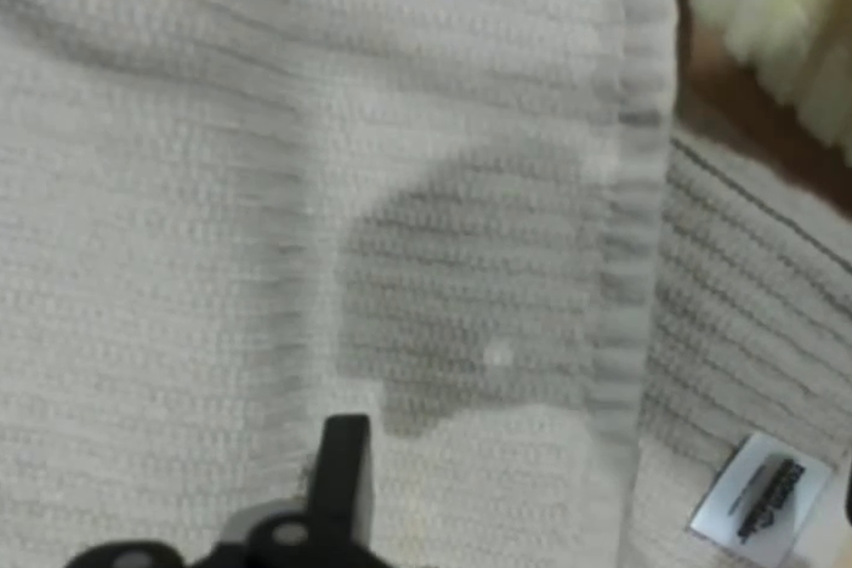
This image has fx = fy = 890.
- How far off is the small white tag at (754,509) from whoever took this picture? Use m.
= 0.187
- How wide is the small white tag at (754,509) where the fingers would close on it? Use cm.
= 2.1
